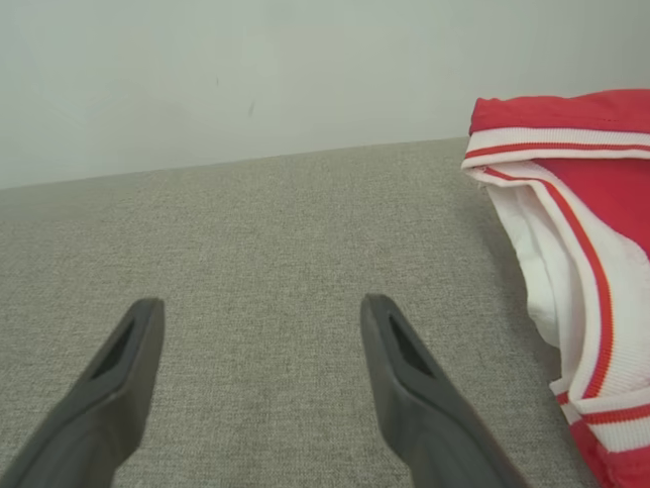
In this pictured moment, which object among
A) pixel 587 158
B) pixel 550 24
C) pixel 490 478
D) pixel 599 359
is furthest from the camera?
pixel 550 24

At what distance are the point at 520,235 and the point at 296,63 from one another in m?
0.37

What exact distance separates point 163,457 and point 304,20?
43.5 cm

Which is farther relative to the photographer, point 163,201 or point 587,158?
point 163,201

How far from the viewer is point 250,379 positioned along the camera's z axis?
193mm

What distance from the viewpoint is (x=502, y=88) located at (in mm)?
518

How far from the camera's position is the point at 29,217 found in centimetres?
33.0

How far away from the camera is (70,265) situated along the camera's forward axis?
0.27 m

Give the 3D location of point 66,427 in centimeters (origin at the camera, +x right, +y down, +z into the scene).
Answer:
(-3.8, 2.7, 6.8)

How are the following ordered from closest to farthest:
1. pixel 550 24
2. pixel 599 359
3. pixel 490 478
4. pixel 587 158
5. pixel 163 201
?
1. pixel 490 478
2. pixel 599 359
3. pixel 587 158
4. pixel 163 201
5. pixel 550 24

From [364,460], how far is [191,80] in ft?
1.50

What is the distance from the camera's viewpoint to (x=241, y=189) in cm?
34.2

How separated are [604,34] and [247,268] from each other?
0.42 metres

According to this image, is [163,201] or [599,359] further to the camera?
[163,201]

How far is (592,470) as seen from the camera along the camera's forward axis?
15.4cm

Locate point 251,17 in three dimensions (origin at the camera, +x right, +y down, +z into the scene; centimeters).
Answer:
(-7.1, -21.3, 49.2)

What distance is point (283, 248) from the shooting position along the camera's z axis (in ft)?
0.89

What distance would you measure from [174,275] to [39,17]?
0.39 meters

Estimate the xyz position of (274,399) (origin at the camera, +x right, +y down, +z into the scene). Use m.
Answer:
(-0.020, 0.060, 0.185)

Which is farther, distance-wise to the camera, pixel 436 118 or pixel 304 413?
pixel 436 118

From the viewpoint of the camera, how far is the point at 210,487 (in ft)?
0.52

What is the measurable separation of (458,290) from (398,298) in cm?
2.8

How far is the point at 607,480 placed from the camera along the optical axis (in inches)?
5.88
